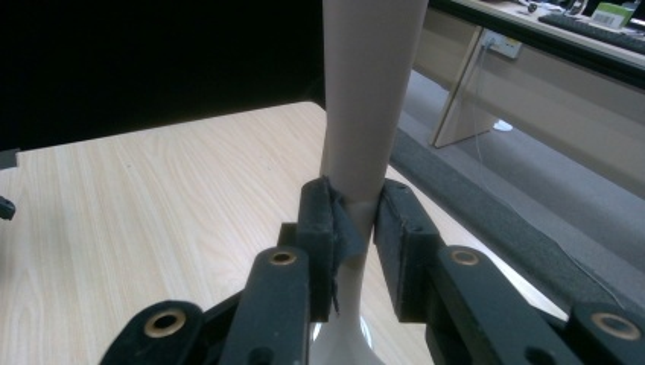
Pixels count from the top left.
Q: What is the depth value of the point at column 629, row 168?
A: 123.8 cm
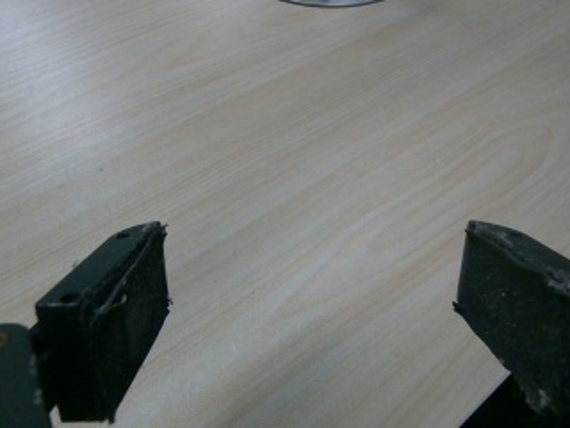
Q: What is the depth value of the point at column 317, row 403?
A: 13.4 cm
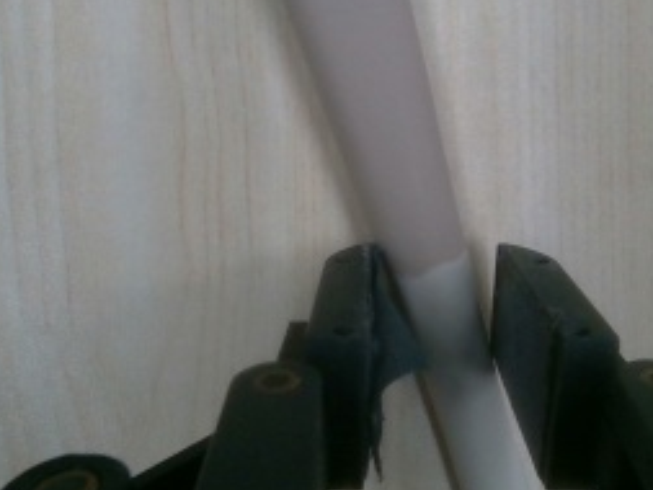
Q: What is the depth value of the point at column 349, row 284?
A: 8.1 cm
